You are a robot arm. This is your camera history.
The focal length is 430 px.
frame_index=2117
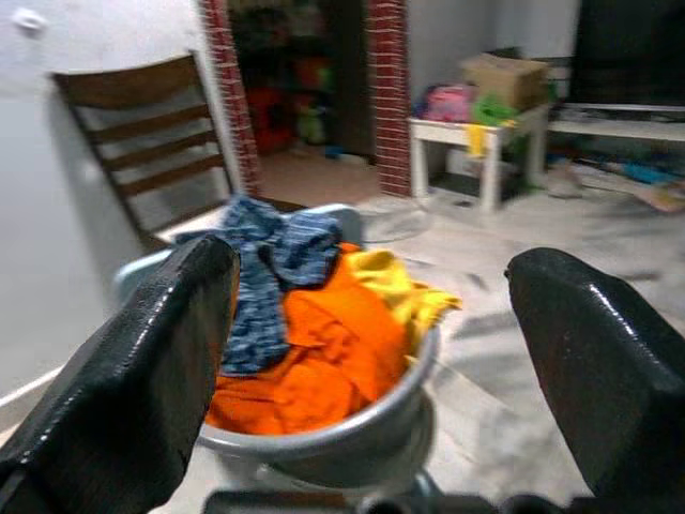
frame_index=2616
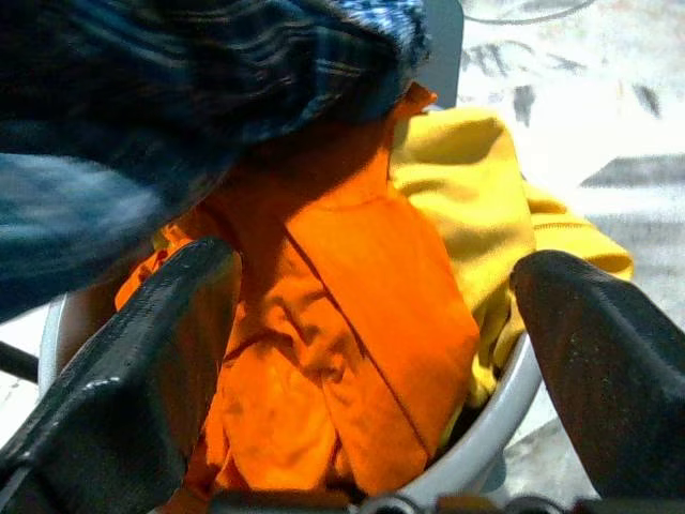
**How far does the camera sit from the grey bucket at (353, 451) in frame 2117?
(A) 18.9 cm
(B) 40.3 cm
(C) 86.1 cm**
B

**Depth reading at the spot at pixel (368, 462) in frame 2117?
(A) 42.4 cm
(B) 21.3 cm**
A

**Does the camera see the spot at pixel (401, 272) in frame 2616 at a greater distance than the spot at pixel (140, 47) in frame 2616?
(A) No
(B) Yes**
B

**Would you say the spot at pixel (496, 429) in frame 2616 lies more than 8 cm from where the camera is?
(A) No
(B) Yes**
B

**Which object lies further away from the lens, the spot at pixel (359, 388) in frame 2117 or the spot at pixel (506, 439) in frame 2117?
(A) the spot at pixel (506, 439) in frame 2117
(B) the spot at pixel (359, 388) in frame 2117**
A

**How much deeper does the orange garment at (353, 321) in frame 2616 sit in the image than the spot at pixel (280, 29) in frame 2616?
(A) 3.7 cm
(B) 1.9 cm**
A

